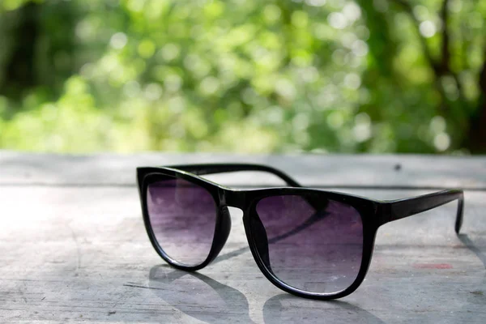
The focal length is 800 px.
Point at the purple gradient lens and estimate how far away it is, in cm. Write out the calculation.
Position in the image: (312, 241)
Endpoints: (259, 201), (356, 276)
Apparent span = √((356 - 259)² + (276 - 201)²) = 123 px
True span ≈ 6.4 cm
Distance from the camera = focal length × true span / apparent span = 800 × 6.4 / 123 = 41.6 cm
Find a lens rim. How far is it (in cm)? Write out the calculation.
Position in the image: (340, 198)
Endpoints: (245, 230), (373, 240)
Apparent span = √((373 - 245)² + (240 - 230)²) = 128 px
True span ≈ 6.4 cm
Distance from the camera = focal length × true span / apparent span = 800 × 6.4 / 128 = 40.0 cm
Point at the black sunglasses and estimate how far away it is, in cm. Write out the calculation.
Position in the image: (273, 227)
Endpoints: (142, 210), (458, 232)
Apparent span = √((458 - 142)² + (232 - 210)²) = 317 px
True span ≈ 16.8 cm
Distance from the camera = focal length × true span / apparent span = 800 × 16.8 / 317 = 42.4 cm
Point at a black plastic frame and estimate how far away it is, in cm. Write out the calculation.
Position in the image: (253, 222)
Endpoints: (142, 202), (460, 227)
Apparent span = √((460 - 142)² + (227 - 202)²) = 319 px
True span ≈ 16.8 cm
Distance from the camera = focal length × true span / apparent span = 800 × 16.8 / 319 = 42.1 cm
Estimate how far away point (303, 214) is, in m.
0.421
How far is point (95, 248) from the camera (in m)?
0.453
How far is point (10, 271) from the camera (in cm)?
41.7
